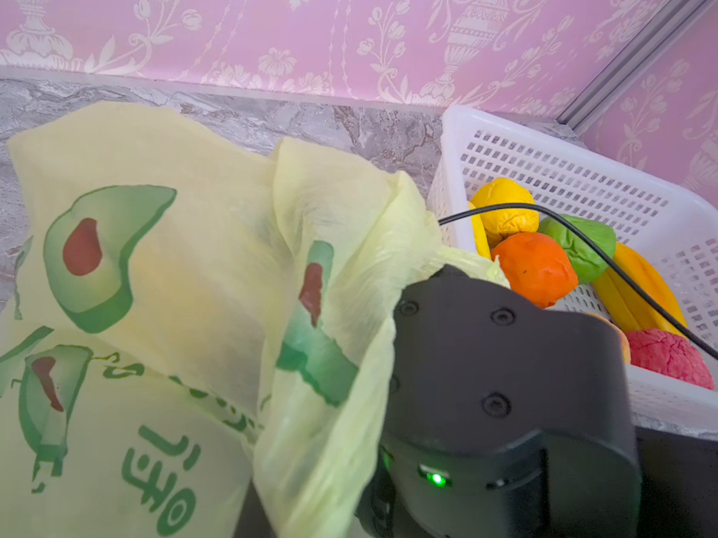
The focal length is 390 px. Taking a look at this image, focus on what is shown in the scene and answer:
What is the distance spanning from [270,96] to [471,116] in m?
0.246

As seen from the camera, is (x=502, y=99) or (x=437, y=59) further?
(x=502, y=99)

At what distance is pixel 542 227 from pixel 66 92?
54.6cm

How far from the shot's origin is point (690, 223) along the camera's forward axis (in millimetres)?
540

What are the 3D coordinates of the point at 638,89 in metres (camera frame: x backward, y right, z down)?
(-0.759, 0.462, -0.289)

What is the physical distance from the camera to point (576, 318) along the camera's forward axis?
11.5 cm

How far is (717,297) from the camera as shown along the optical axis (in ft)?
1.643

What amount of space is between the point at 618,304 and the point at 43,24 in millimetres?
695

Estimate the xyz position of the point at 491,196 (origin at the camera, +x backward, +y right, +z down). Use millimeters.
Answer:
(-457, 136, -75)

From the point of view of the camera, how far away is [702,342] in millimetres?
486

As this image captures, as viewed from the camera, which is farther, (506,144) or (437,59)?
(437,59)

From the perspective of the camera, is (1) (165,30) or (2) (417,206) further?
(1) (165,30)

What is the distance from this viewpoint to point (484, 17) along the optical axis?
0.572 m

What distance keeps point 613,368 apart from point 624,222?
1.709 ft

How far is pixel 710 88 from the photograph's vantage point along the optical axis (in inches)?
27.00

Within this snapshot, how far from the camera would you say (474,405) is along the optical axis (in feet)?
0.316

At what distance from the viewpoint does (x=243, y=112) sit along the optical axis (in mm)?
461
